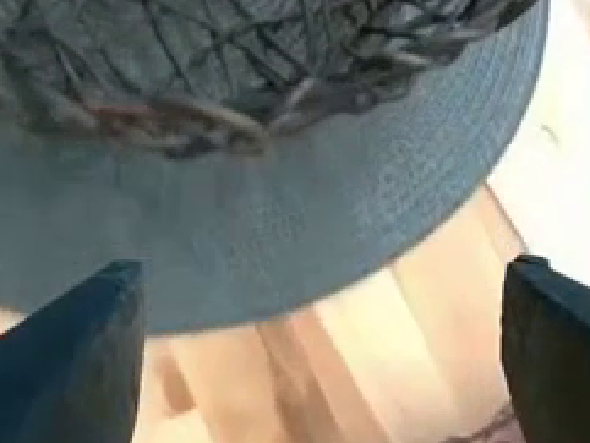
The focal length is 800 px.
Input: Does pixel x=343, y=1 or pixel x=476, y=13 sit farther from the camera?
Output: pixel x=343, y=1
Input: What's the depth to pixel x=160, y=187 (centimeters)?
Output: approx. 31 centimetres
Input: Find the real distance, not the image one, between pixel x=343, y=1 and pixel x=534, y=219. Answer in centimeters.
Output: approx. 12 centimetres
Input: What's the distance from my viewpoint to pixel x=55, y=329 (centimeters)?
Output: approx. 8 centimetres
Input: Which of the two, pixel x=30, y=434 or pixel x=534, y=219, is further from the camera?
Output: pixel x=534, y=219
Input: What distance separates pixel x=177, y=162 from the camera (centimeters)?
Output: approx. 32 centimetres
